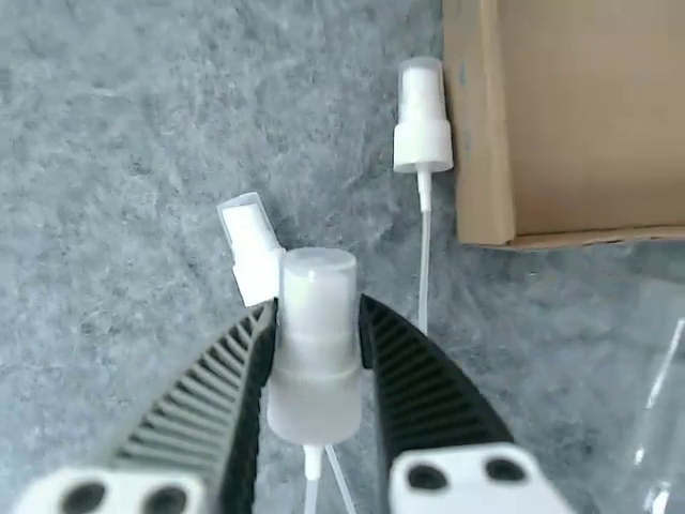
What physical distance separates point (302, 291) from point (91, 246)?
0.513 feet

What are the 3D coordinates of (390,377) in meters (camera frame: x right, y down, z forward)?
(0.010, 0.025, 0.103)

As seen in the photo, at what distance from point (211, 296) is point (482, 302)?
0.421 feet

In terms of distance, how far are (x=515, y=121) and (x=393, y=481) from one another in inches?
8.35

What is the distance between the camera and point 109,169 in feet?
0.77

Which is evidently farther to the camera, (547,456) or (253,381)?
(547,456)

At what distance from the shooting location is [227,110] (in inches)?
9.29

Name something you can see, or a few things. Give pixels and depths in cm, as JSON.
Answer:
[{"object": "grey mat", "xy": [130, 129], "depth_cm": 23.5}]

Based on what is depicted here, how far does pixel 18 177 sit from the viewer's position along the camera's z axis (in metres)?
0.23

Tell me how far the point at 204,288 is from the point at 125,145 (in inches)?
3.14

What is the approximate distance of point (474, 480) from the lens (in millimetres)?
74

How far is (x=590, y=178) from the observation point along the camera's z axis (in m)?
0.24

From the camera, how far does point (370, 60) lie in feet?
0.78

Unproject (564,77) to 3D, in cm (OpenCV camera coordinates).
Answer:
(11.2, -9.2, 24.3)

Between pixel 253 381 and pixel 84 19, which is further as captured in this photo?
pixel 84 19

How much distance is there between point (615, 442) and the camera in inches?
8.74

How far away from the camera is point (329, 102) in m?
0.24
